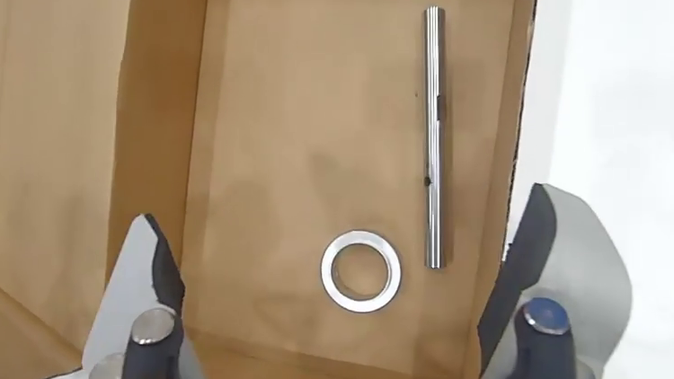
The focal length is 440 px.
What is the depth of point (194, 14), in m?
0.308
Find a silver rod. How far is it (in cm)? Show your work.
Position in the image: (434, 15)
Edges: (434, 6), (434, 268)
Size in pixels = 268 - 6 = 262 px
Real size ≈ 15.7 cm
Distance = focal length * real size / size in pixels = 440 * 15.7 / 262 = 26.4 cm
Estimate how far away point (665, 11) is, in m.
0.236
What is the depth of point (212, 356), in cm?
28.8
